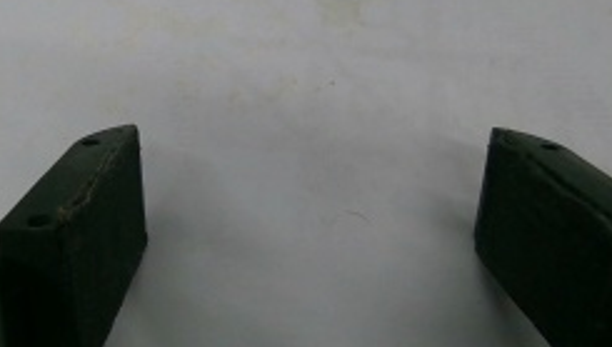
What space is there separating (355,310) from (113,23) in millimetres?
88

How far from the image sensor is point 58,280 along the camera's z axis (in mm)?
63

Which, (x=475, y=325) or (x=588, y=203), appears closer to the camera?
(x=588, y=203)

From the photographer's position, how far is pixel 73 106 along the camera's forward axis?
0.119 meters

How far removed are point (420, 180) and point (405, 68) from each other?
2.9 centimetres

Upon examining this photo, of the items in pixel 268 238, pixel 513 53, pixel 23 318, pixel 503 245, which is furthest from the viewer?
pixel 513 53

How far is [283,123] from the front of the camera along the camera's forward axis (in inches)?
4.77

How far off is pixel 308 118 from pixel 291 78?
0.037ft

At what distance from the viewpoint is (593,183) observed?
0.077 m

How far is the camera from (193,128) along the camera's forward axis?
0.389ft

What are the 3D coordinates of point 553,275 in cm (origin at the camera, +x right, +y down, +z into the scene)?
(3.4, 1.4, 7.8)

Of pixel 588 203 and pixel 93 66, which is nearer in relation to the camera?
pixel 588 203

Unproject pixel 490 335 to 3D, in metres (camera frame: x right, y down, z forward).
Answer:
(0.034, 0.030, 0.105)

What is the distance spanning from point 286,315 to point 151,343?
25 mm

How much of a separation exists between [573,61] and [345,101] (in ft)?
0.189

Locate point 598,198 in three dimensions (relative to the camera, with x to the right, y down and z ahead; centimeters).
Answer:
(3.7, 0.3, 7.3)

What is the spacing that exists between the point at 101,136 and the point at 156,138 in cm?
3.2

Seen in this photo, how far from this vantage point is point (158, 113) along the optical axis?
12.0 centimetres

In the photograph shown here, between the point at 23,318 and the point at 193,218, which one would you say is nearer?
the point at 23,318

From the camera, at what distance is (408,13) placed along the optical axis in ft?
0.451

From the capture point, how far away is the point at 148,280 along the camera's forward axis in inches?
4.09

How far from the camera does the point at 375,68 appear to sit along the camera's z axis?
129 mm

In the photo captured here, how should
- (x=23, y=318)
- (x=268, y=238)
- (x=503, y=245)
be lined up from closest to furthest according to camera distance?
(x=23, y=318), (x=503, y=245), (x=268, y=238)
